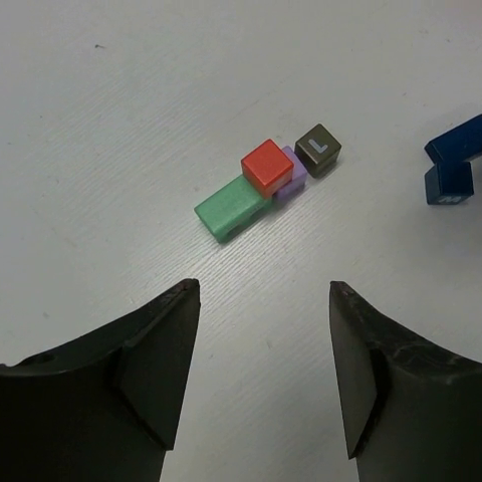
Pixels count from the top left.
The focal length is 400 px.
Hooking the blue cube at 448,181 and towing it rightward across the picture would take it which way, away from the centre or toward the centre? Away from the centre
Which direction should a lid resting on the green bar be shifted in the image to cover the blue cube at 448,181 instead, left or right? Right
